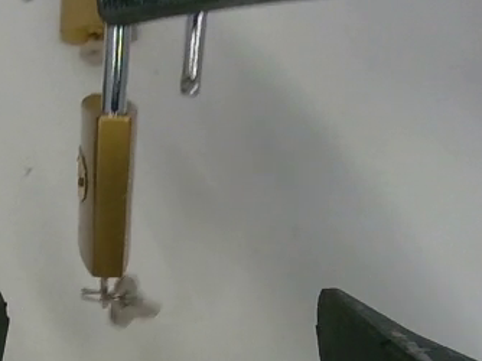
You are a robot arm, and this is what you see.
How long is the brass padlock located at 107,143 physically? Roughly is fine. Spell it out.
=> Five centimetres
